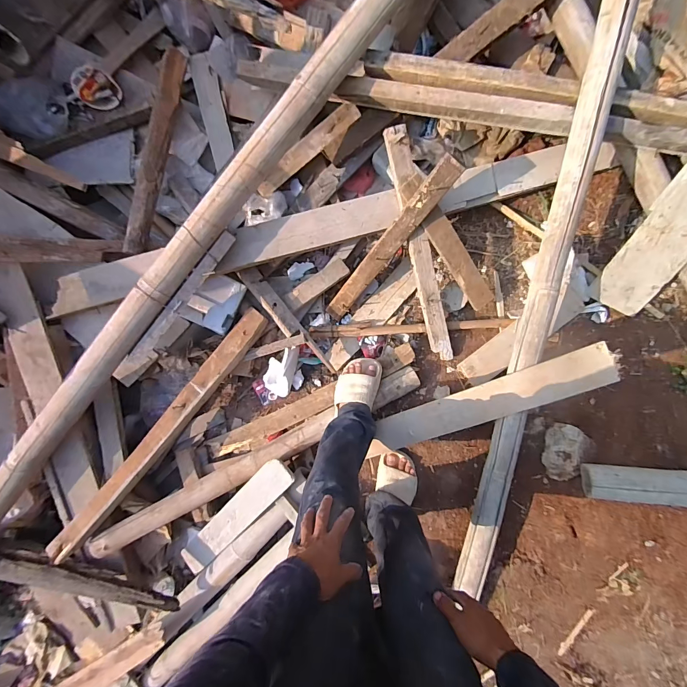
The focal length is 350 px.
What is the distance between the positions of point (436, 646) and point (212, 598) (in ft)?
3.429

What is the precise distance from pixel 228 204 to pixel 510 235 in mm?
883

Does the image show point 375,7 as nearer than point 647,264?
Yes

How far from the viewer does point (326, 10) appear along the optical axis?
0.997m

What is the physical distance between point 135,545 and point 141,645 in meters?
0.308

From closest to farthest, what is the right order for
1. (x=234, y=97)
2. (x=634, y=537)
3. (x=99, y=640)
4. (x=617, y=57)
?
(x=617, y=57), (x=634, y=537), (x=234, y=97), (x=99, y=640)

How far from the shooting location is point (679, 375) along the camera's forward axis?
1046mm

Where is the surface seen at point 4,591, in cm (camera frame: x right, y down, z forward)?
(-141.1, 103.4, 143.7)

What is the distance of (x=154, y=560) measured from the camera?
1239 millimetres

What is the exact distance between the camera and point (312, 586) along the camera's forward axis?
1.533ft

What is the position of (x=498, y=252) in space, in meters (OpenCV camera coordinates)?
(0.519, -0.302, 1.162)

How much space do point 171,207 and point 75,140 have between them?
296 mm

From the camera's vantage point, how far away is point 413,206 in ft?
3.061

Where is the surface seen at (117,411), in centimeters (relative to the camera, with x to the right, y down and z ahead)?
(-71.9, 21.7, 111.1)

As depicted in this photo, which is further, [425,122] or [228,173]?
[425,122]

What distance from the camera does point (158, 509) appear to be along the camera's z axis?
3.520ft

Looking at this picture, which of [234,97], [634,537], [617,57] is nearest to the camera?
[617,57]

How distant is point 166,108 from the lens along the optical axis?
1043mm

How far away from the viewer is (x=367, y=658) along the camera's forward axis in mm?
482

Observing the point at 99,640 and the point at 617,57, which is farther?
the point at 99,640

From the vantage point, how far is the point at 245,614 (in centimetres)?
41.5

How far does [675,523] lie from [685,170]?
3.075ft

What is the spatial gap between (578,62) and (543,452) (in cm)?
111.1
